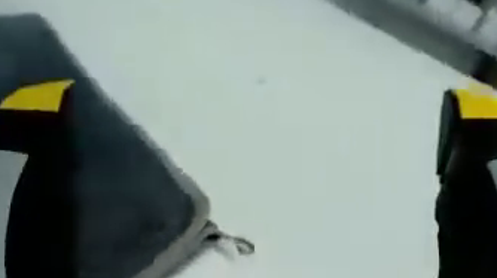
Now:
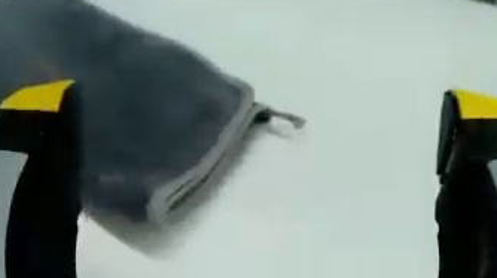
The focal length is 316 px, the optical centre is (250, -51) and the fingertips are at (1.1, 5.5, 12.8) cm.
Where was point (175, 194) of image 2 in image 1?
out of view
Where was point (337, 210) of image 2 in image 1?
out of view
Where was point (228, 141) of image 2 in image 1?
[171, 262]
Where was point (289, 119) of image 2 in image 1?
[240, 243]
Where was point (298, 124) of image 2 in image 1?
[248, 249]
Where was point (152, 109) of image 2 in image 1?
[92, 206]
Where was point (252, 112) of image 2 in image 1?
[203, 233]
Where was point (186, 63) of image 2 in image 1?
[142, 156]
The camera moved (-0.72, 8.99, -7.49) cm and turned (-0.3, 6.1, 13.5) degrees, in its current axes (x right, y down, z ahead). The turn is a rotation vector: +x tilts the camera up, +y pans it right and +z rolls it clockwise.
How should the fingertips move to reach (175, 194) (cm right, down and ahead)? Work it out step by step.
In image 1: out of view, so can't triangulate
Estimated depth ≈ 14.7 cm
Right of the camera ≈ -4.6 cm
Down from the camera ≈ 15.1 cm
Offset = (right, down, depth) - fingertips = (-4.6, 15.1, 14.7) - (1.1, 5.5, 12.8) = (-5.7, 9.6, 1.9) cm
If I closed now, would that point be between the fingertips? no
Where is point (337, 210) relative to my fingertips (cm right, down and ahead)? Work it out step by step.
In image 1: out of view, so can't triangulate
Estimated depth ≈ 17.0 cm
Right of the camera ≈ 6.5 cm
Down from the camera ≈ 19.7 cm
Offset = (right, down, depth) - fingertips = (6.5, 19.7, 17.0) - (1.1, 5.5, 12.8) = (5.4, 14.2, 4.2) cm
If I closed now, would that point be between the fingertips? no
